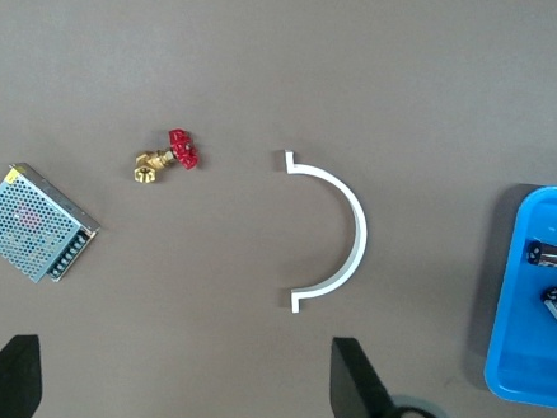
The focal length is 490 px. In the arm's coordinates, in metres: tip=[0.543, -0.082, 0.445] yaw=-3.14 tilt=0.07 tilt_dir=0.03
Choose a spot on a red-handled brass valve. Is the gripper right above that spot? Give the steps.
Red-handled brass valve: at (182, 150)
Spot straight below the gripper: (235, 195)
Gap right in the picture ≈ -0.059 m
Gap up in the picture ≈ 0.058 m
Picture right, in the arm's axes = (cos(yaw), sin(yaw)) = (cos(-3.14), sin(-3.14)) = (-1.000, -0.002)
Picture up, in the arm's axes = (-sin(yaw), cos(yaw)) = (0.002, -1.000)
Move = gap right × picture right + gap up × picture up = -0.059 × (-1.000, -0.002) + 0.058 × (0.002, -1.000) = (0.059, -0.058) m
New position = tip + move = (0.543, -0.082) + (0.059, -0.058) = (0.602, -0.140) m
Distance to move = √(0.059² + (-0.058)²) = 0.083 m
Lined up (within 0.02 m)? 0.083 ≥ 0.02, so no
